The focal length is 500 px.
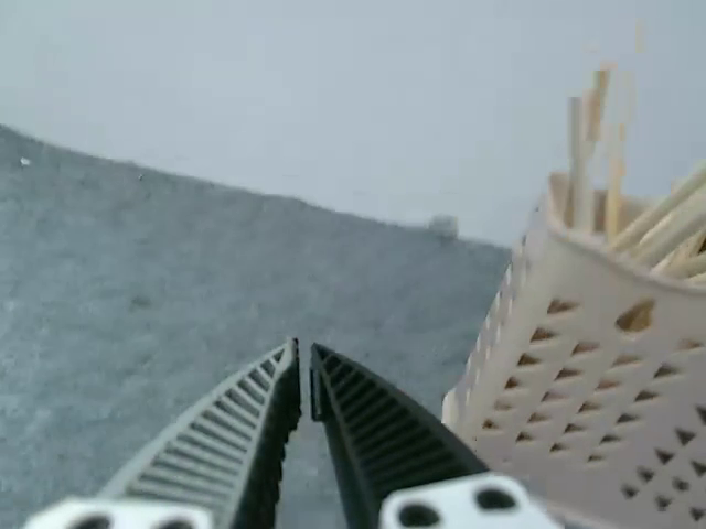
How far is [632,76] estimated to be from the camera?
0.378 meters

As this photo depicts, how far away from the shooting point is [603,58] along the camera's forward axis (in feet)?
1.220

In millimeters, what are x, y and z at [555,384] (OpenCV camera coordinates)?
(89, 52, 212)

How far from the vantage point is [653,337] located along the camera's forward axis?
0.617 ft

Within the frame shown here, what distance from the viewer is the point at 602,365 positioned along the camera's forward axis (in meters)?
0.201

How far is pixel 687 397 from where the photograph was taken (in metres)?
0.197

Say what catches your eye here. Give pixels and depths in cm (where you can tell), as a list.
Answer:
- pale wall (354, 100)
- basket (600, 365): 20.1 cm

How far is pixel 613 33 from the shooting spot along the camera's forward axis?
35.5cm

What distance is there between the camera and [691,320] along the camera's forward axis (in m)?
0.180

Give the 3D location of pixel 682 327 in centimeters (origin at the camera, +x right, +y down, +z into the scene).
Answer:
(12.3, 2.4, 18.2)

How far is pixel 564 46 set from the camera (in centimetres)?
36.7
